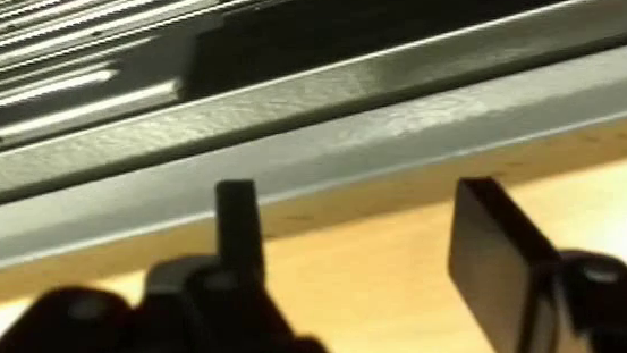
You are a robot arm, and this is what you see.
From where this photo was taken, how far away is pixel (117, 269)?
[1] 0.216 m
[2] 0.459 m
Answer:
1
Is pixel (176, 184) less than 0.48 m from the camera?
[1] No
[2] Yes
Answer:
2
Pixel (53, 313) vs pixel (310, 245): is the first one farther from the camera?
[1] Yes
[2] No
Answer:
2
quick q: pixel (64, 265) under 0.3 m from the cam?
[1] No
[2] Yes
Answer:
2
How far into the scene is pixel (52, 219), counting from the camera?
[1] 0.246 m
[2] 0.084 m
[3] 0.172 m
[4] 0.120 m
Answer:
1
